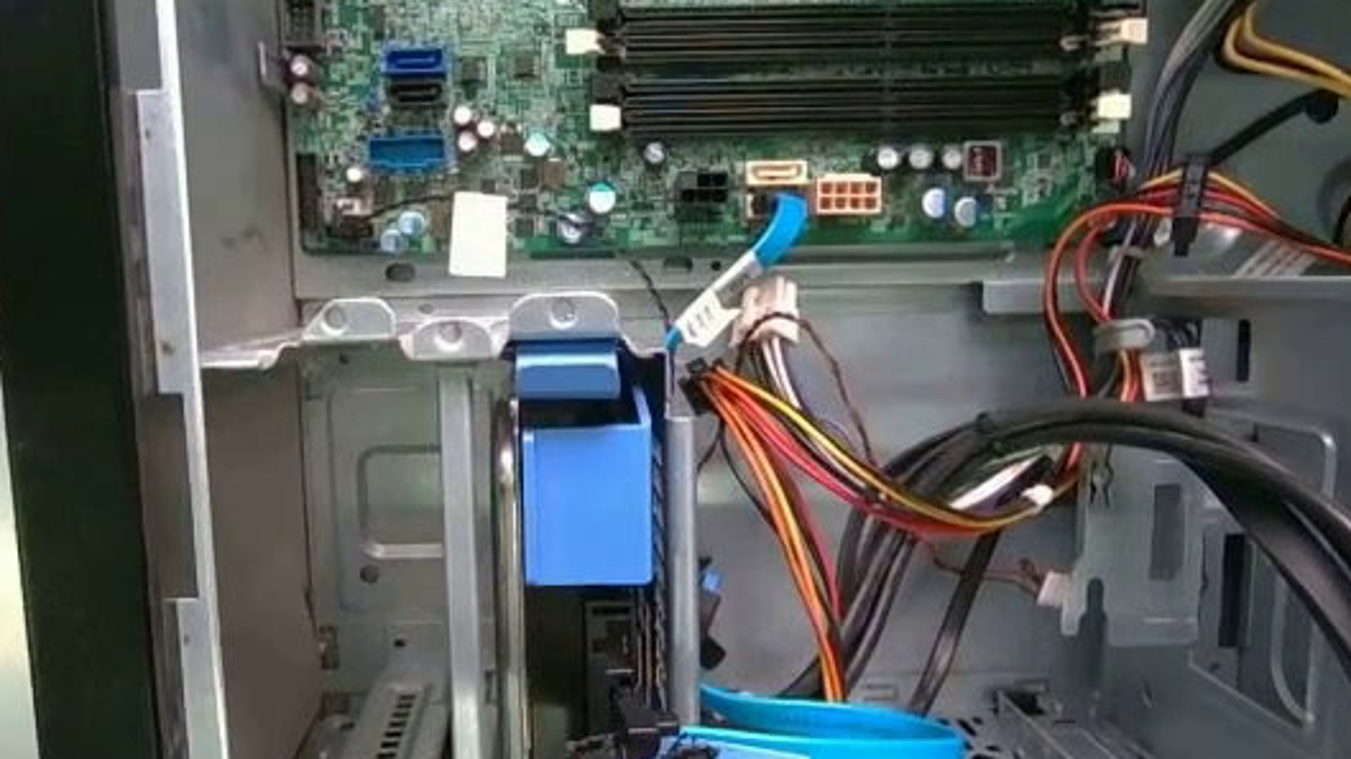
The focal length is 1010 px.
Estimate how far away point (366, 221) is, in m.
0.300
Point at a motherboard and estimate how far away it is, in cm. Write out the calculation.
Location: (634, 11)
Edge pixels: (284, 21), (1140, 21)
Size in pixels = 1140 - 284 = 856 px
Actual size: about 24.1 cm
Distance from the camera = focal length * actual size / size in pixels = 1010 * 24.1 / 856 = 28.4 cm
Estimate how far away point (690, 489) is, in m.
0.180
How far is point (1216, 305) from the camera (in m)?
0.261
